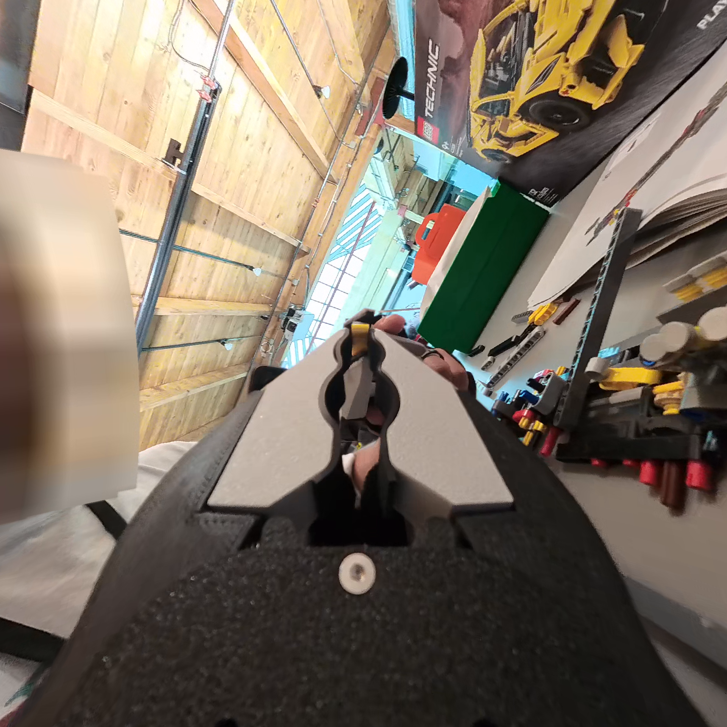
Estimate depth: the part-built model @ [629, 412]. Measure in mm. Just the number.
128

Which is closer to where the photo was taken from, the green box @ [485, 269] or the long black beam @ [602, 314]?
long black beam

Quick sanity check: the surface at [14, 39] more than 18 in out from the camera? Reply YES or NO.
YES

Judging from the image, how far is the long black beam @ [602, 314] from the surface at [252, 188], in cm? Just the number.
458

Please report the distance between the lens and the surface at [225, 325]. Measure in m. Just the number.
4.70

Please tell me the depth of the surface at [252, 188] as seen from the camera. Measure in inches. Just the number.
152

